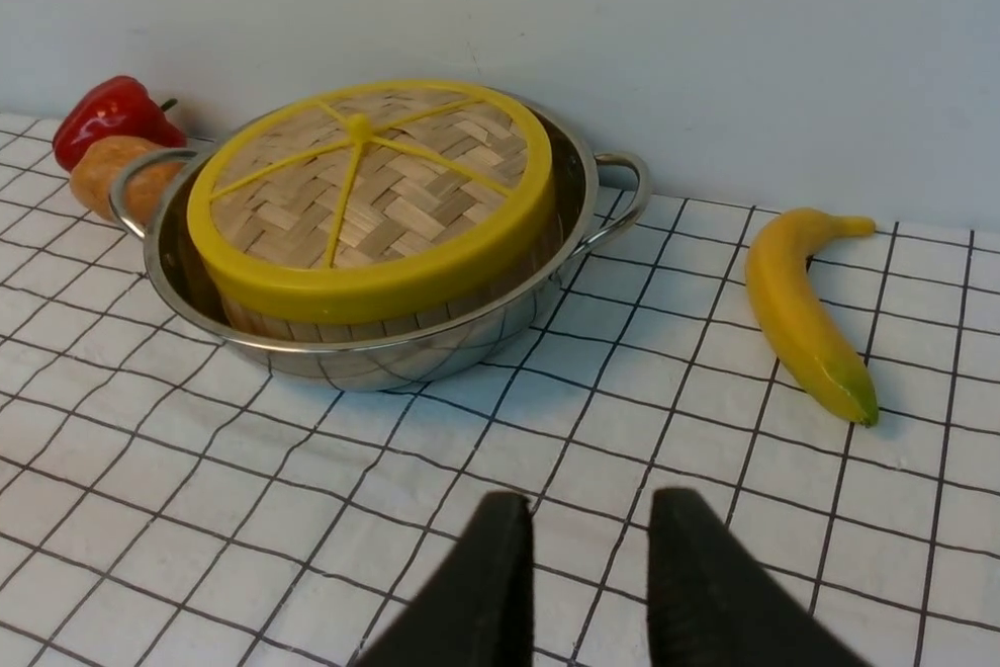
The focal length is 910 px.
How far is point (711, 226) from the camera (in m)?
0.642
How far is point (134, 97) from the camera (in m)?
0.712
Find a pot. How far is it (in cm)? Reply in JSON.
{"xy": [403, 359], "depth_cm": 51.3}
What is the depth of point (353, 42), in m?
0.673
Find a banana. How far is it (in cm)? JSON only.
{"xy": [813, 349], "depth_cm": 50.2}
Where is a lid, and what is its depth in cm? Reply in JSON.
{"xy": [372, 194], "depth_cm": 53.4}
